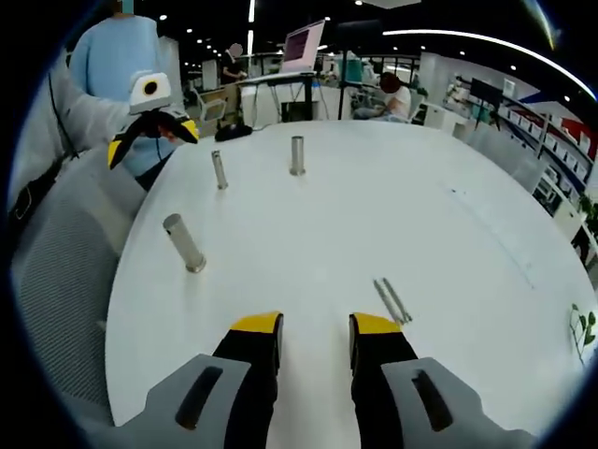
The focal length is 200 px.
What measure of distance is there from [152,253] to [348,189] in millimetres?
297

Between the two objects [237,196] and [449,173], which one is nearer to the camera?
[237,196]

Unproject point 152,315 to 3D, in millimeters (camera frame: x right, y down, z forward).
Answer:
(-160, 90, 138)

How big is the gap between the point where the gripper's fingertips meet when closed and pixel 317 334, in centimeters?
3.3

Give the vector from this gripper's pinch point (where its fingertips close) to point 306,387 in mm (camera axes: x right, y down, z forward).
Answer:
(-6, 58, -14)

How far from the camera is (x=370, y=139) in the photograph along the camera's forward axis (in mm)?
487

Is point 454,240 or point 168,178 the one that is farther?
point 168,178

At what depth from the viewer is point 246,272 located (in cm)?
18.7

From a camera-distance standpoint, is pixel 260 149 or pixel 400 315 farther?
pixel 260 149

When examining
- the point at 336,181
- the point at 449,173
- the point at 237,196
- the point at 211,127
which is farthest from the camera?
the point at 211,127

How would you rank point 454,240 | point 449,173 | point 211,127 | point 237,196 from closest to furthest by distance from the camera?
point 454,240
point 237,196
point 449,173
point 211,127

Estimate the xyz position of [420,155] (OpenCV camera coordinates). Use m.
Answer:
(0.289, -0.188, 0.437)

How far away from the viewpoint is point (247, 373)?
55 mm

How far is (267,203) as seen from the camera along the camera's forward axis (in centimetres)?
26.8

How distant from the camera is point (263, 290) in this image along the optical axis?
173mm

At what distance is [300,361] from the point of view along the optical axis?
5.04 inches

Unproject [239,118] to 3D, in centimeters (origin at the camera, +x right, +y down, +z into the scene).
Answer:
(-118.9, -185.1, 283.3)

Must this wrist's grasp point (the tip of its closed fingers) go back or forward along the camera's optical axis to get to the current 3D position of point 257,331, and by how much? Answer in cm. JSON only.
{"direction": "back", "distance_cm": 3.9}

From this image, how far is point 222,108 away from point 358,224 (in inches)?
112.60

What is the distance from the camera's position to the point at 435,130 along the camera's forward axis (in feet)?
2.452

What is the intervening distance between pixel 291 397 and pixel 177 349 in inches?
4.14

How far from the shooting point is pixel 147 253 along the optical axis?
19.2cm

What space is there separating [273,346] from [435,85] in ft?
19.614

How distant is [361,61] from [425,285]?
192.5 cm

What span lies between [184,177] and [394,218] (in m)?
0.386

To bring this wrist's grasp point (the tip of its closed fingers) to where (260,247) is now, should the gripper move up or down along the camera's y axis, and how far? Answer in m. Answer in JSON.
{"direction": "up", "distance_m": 0.040}

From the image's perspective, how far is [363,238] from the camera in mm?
224
